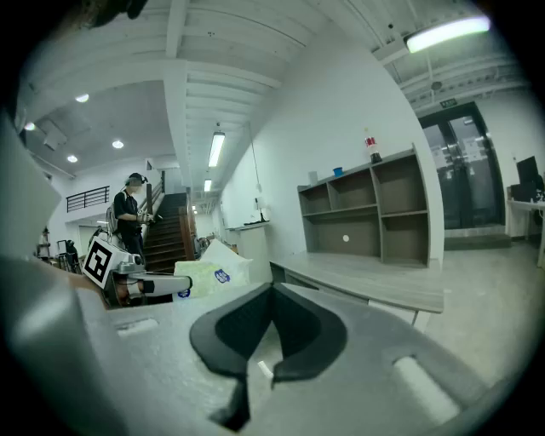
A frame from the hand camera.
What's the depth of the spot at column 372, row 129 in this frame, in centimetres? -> 60.7 centimetres
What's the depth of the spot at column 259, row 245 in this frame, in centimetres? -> 148.2 centimetres
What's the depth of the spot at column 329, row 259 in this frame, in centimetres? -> 86.8 centimetres
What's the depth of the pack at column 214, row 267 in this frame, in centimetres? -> 20.2 centimetres
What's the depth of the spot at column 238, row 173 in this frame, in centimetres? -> 280.2 centimetres
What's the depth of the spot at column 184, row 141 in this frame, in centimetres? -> 187.5 centimetres
